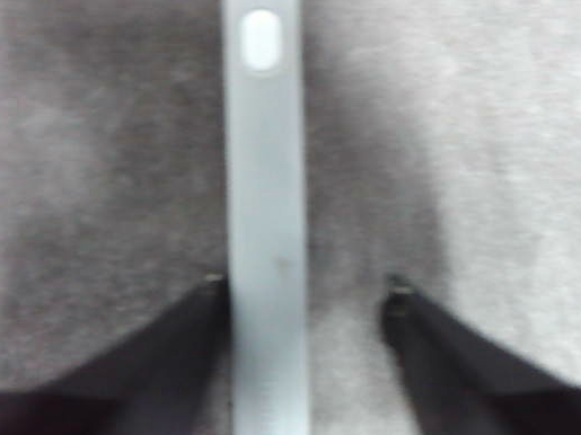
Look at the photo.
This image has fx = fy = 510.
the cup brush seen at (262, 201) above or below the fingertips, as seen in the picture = Above.
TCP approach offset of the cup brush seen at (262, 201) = 0.011 meters.
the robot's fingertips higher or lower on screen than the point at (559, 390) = Higher.
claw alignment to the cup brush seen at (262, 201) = Left: 0.012 meters; up: 0.024 meters.
